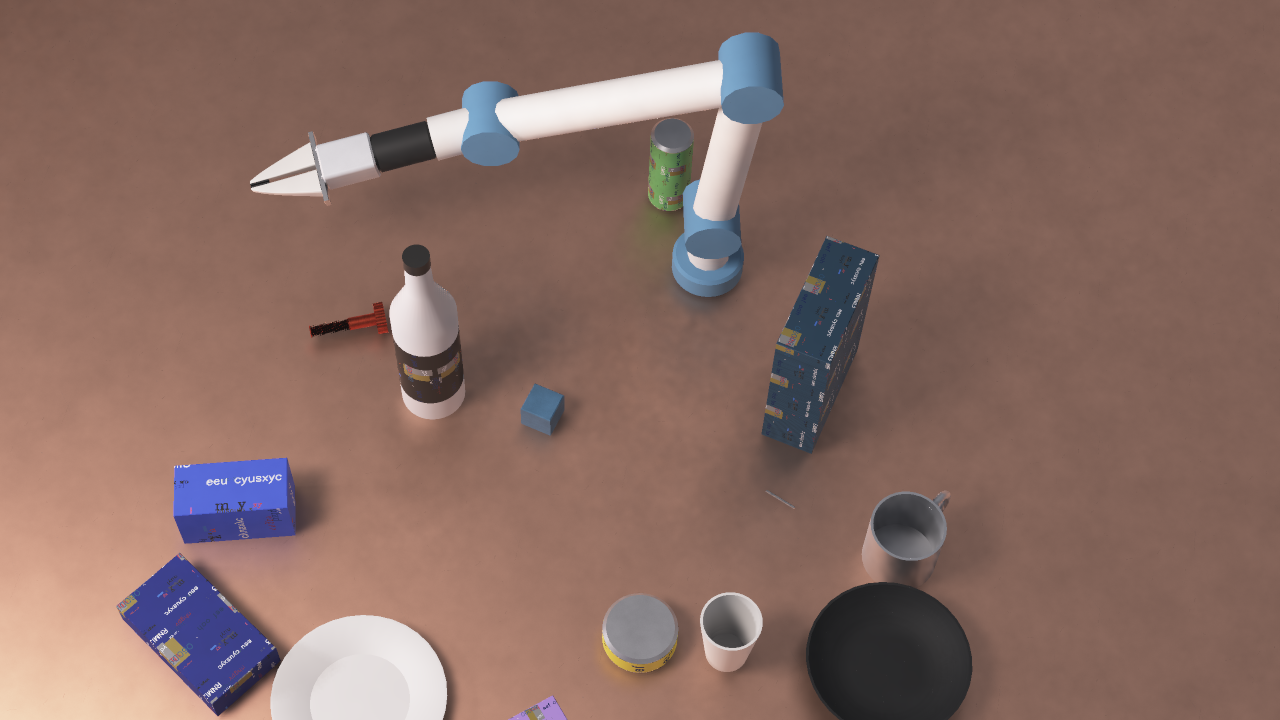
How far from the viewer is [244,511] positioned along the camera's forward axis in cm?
228.0

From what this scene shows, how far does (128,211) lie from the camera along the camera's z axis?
8.414ft

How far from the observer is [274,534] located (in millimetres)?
2338

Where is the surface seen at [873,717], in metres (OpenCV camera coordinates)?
(0.258, 0.395, 2.244)

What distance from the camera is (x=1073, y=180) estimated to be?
2.62 m

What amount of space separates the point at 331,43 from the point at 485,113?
45.8 centimetres

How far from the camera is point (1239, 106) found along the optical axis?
2690 millimetres

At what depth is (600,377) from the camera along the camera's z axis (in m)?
2.46

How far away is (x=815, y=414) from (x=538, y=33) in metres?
0.72

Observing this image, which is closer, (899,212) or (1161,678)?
(1161,678)

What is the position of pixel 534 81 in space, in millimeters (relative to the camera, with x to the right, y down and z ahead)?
(-139, -368, 2683)

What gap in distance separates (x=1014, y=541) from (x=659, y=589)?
41.9 cm

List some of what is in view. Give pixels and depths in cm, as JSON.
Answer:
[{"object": "bowl", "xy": [888, 655], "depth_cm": 228.6}, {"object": "can", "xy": [640, 632], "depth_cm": 226.0}]

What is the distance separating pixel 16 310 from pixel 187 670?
0.55 m

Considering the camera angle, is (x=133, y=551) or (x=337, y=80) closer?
(x=133, y=551)

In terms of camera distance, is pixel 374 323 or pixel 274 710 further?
pixel 374 323

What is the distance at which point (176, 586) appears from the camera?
226.9 centimetres

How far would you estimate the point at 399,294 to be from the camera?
2.26m
